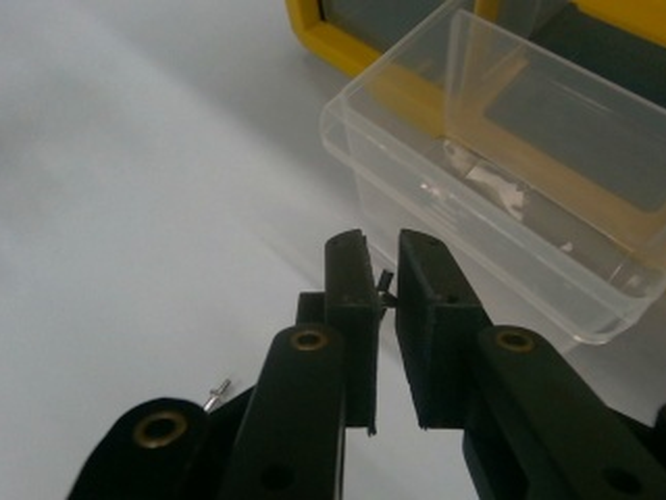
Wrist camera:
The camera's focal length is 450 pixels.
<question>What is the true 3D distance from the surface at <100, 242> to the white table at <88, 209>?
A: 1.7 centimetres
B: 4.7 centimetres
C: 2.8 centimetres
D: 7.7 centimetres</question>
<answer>C</answer>
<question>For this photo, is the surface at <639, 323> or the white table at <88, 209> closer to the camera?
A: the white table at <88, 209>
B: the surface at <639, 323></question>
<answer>B</answer>
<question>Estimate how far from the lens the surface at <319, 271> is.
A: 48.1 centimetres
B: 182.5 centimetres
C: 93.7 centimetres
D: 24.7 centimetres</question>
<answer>D</answer>
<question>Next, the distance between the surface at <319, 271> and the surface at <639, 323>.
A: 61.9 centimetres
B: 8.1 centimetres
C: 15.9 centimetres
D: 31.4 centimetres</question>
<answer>C</answer>
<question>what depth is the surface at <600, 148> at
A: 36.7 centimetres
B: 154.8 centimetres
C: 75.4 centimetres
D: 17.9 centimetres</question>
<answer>D</answer>
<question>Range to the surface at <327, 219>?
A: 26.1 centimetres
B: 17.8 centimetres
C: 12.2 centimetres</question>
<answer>A</answer>
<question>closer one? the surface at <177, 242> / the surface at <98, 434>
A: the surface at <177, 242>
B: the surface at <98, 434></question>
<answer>B</answer>
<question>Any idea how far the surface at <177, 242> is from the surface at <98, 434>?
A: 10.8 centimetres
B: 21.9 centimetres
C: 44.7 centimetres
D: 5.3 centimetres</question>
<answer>A</answer>
